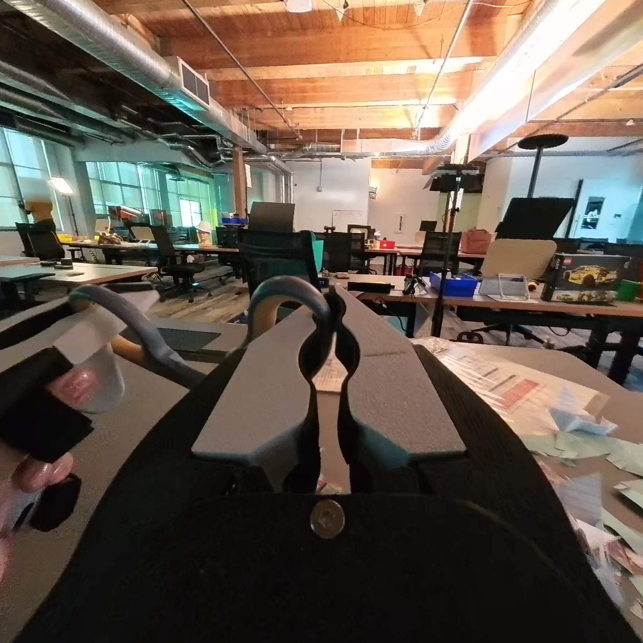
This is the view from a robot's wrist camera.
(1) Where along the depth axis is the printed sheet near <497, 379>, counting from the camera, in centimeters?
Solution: 44.4 cm
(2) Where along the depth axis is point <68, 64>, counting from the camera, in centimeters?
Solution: 427.7 cm
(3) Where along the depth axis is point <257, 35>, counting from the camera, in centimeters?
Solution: 378.5 cm
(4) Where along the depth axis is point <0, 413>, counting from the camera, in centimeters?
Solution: 12.5 cm
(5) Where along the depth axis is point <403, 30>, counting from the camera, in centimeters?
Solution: 347.0 cm
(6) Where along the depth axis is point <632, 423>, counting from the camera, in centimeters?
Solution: 34.7 cm
